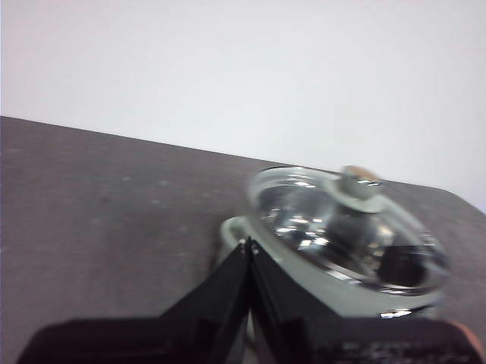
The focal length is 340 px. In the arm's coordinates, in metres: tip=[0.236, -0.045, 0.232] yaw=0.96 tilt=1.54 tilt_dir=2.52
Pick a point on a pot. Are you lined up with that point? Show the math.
Pot: pixel (304, 277)
Going straight down, the gripper lands: below the image
Gap right in the image ~ 0.081 m
Gap up in the image ~ 0.140 m
Image right, in the arm's axes = (cos(yaw), sin(yaw)) = (cos(0.96), sin(0.96)) = (0.574, 0.819)
Image up, in the arm's axes = (-sin(yaw), cos(yaw)) = (-0.819, 0.574)
Move = gap right * image right + gap up * image up = 0.081 * (0.574, 0.819) + 0.140 * (-0.819, 0.574) = (-0.068, 0.147) m
Target = tip + move = (0.236, -0.045) + (-0.068, 0.147) = (0.168, 0.102) m
Length of the move = sqrt((-0.068)**2 + 0.147**2) = 0.162 m
Lined up (within 0.02 m)? 0.162 >= 0.02, so no
